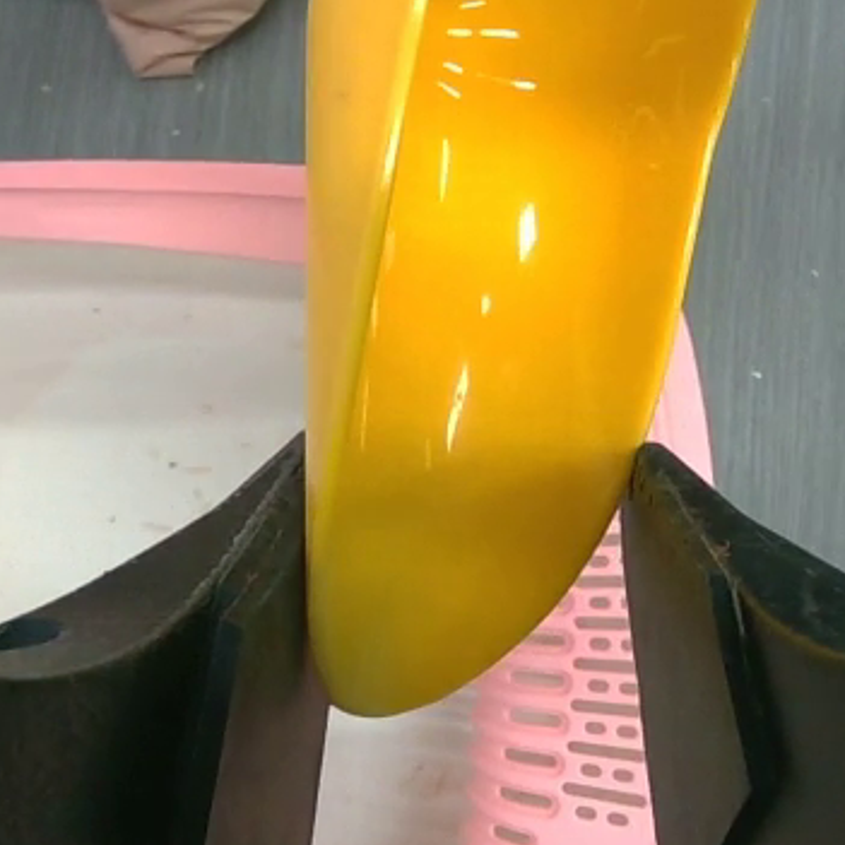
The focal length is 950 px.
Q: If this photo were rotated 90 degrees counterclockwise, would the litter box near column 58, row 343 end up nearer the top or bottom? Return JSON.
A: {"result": "bottom"}
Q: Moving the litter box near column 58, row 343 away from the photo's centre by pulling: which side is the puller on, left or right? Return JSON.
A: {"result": "left"}
